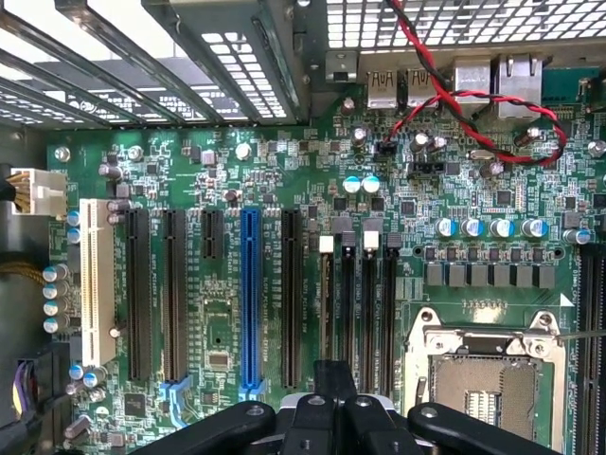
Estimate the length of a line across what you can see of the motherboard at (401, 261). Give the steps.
True size: about 28.0 cm
Endpoints: (51, 261), (599, 261)
Size in the image = 599 - 51 = 548 px
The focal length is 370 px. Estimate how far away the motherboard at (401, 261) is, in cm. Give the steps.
Depth = focal length * true size / size in the image = 370 * 28.0 / 548 = 18.9 cm
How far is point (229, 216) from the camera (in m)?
0.195
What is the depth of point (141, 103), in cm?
15.9
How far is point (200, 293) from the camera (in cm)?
19.8
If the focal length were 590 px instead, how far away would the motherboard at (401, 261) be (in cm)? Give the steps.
Depth = focal length * true size / size in the image = 590 * 28.0 / 548 = 30.1 cm
